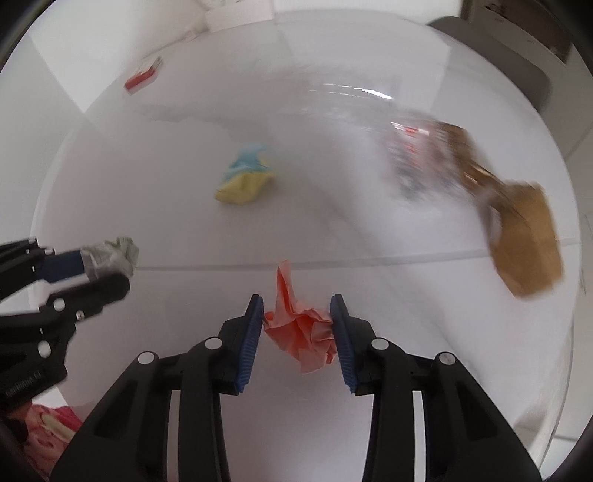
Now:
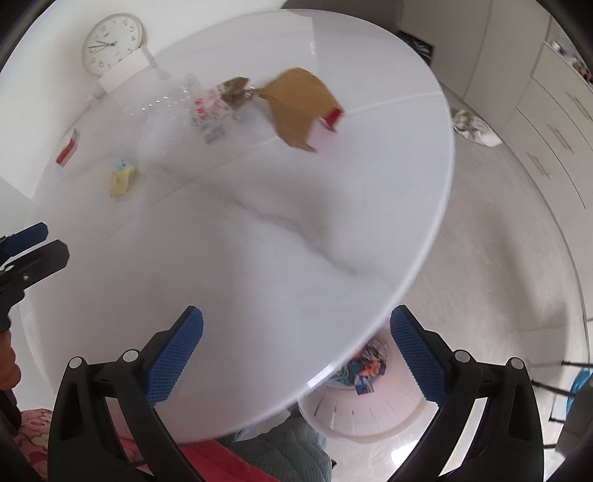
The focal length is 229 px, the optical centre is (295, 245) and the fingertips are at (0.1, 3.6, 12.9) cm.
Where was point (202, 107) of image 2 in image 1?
[413, 146]
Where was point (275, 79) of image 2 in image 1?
[526, 191]
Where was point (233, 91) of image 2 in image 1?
[457, 157]
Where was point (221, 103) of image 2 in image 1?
[444, 162]
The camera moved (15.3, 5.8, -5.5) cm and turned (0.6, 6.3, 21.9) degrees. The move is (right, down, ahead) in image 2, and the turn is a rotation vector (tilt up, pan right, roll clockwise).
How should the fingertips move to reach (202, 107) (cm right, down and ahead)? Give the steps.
In image 1: (413, 146)
Lens distortion: too large to triangulate
Estimated depth ≈ 22.1 cm
Right of the camera ≈ -11.1 cm
Down from the camera ≈ -16.4 cm
Offset = (right, down, depth) - fingertips = (-11.1, -16.4, 22.1) - (0.1, 3.6, 12.9) = (-11.2, -20.0, 9.2) cm
Between the fingers? no
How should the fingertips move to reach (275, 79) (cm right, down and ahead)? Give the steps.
In image 1: (526, 191)
Lens distortion: too large to triangulate
Estimated depth ≈ 17.2 cm
Right of the camera ≈ -1.8 cm
Down from the camera ≈ -15.4 cm
Offset = (right, down, depth) - fingertips = (-1.8, -15.4, 17.2) - (0.1, 3.6, 12.9) = (-1.9, -19.0, 4.3) cm
Between the fingers? no
